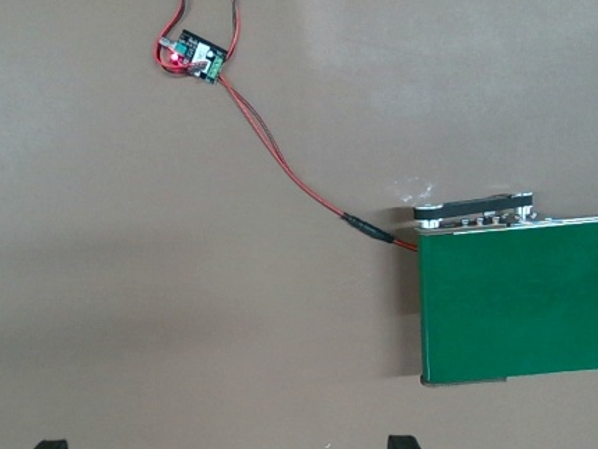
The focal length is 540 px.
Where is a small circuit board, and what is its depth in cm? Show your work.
Pixel: (198, 53)
Opposite edges: (174, 44), (220, 67)
Size in the image = √((220 − 174)² + (67 − 44)²) = 51 px
Physical size ≈ 5.0 cm
Depth = focal length × physical size / size in the image = 540 × 5.0 / 51 = 52.9 cm
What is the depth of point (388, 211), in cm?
56.6
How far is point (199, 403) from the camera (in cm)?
61.0
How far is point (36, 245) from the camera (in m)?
0.57
